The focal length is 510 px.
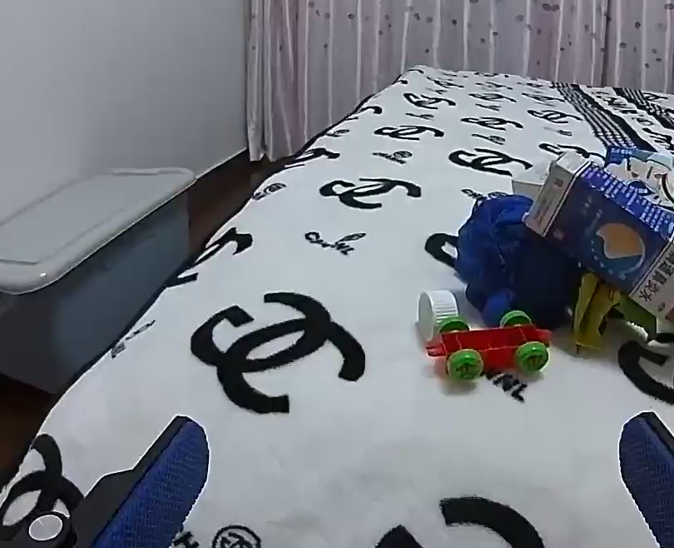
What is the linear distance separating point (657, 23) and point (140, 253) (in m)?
2.296

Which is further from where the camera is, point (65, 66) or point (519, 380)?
point (65, 66)

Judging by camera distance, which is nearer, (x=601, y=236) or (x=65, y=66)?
(x=601, y=236)

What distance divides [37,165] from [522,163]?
1.308 meters

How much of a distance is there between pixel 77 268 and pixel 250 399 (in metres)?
0.889

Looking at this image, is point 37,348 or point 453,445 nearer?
point 453,445

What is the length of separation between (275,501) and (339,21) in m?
2.424

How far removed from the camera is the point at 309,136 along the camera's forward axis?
101.95 inches

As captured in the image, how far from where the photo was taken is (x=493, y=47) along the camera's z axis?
213.5cm

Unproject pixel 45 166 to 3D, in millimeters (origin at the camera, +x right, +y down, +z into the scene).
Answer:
(-873, -313, 1319)

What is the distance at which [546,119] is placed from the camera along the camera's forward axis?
3.142 feet

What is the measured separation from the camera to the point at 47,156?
4.335 ft

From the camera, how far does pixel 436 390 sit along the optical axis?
0.280m

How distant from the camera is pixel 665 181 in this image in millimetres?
365

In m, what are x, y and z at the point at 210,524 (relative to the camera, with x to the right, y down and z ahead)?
(-0.071, 0.130, 0.244)

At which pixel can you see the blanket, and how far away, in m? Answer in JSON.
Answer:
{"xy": [329, 449], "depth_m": 0.260}

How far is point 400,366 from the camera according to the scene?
301 mm

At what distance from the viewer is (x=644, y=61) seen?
6.279 feet
